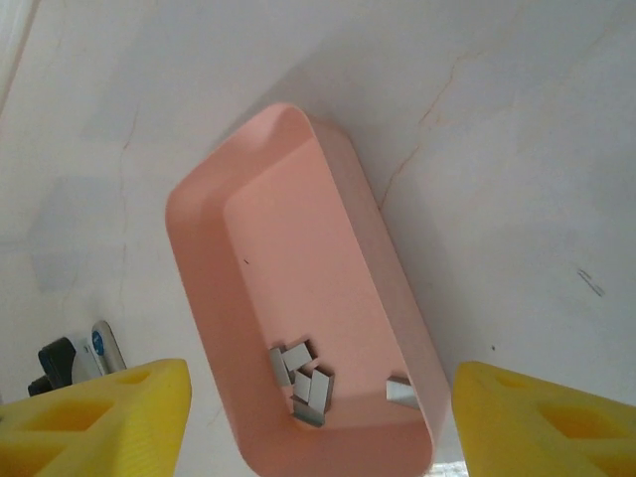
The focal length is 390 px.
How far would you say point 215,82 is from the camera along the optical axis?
27.3 centimetres

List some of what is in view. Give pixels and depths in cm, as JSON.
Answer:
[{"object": "pink tray", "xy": [298, 258], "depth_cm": 24.3}, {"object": "staples", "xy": [303, 383], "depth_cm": 24.7}]

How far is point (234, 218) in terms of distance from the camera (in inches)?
10.82

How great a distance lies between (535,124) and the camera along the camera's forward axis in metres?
0.160

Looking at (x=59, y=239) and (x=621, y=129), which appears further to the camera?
(x=59, y=239)

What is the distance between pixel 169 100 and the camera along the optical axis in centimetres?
30.7

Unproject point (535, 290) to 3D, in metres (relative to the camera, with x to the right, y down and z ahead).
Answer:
(0.094, 0.022, 0.166)

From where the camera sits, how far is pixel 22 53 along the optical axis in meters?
0.474

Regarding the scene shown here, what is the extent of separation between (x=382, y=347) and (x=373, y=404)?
3.6 cm

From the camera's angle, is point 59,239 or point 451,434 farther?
point 59,239

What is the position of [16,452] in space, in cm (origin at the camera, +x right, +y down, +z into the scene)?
(-4.5, 3.2, 5.9)

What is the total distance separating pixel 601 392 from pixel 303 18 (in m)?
0.234

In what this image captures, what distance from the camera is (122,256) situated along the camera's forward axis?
15.00 inches

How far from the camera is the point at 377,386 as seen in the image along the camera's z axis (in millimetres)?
218

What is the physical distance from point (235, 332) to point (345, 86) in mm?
165

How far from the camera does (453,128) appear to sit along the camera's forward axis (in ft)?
0.589

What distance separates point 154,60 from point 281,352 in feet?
0.824

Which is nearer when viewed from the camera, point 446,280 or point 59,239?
point 446,280
